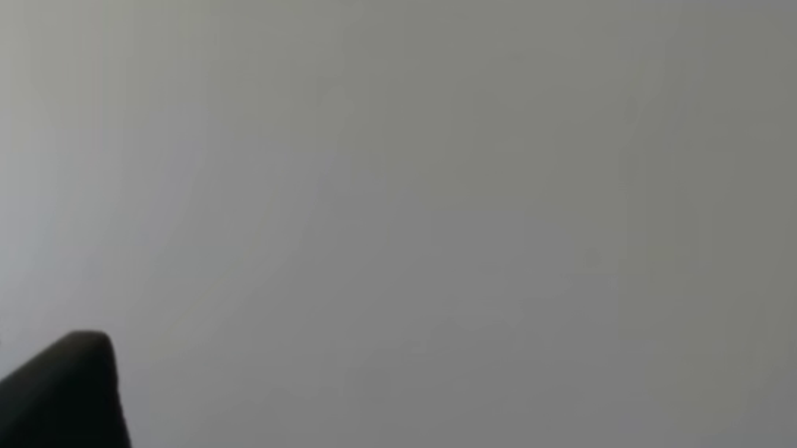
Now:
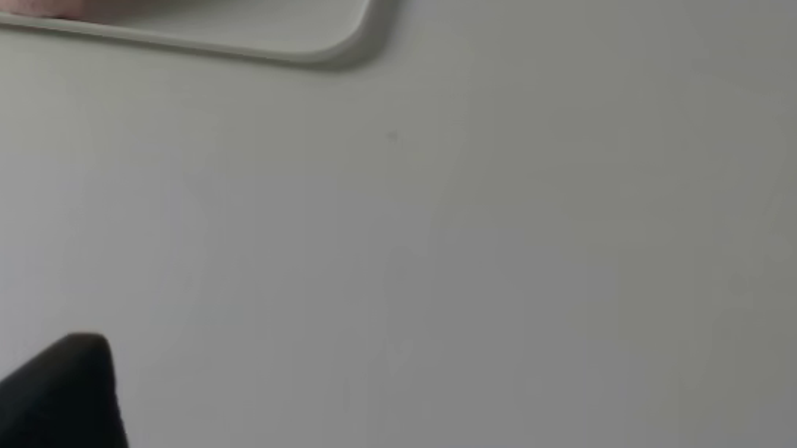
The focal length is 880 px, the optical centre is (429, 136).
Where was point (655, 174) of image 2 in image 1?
out of view
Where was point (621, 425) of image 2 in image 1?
[728, 416]
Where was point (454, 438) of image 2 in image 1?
[557, 410]
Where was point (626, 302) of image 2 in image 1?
[750, 282]
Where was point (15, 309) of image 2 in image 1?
[136, 222]
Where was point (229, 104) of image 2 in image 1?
[347, 9]
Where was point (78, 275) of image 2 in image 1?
[196, 192]
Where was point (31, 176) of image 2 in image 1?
[149, 75]
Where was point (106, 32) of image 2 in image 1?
out of view
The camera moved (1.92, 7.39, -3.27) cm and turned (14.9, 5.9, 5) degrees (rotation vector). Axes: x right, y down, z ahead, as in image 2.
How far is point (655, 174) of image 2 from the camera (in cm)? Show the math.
Same point in image 1: out of view, so can't triangulate
Depth by eye ≈ 43.9 cm
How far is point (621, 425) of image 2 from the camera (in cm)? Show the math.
Same point in image 1: (728, 416)
Lens distortion: small
With the camera's turn undone = (728, 416) rotated by (-14.9, -5.9, -5) degrees = (695, 655)
Parallax in y = 655 - 425 = 230 px
Pixels from centre = 655 - 136 = 519 px
Depth = (focal length · move down - pixels from centre · move ahead) / parallax = (880 · 7.39 - 519 · (-3.27)) / 230 = (6503.2 - (-1697.13)) / 230 = 8200.33 / 230 = 35.7 cm
